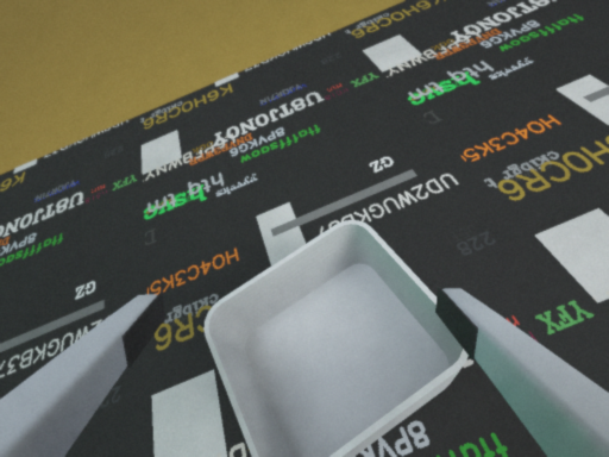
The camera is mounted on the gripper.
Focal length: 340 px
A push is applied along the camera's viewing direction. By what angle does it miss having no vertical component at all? 54°
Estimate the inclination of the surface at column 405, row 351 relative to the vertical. 90°
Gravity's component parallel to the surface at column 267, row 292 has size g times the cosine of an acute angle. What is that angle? 0°
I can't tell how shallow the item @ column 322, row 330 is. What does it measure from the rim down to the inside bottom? 36 millimeters
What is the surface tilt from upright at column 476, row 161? 90°
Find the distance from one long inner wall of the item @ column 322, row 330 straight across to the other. 63 millimeters
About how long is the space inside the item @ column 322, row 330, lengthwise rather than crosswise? 73 millimeters
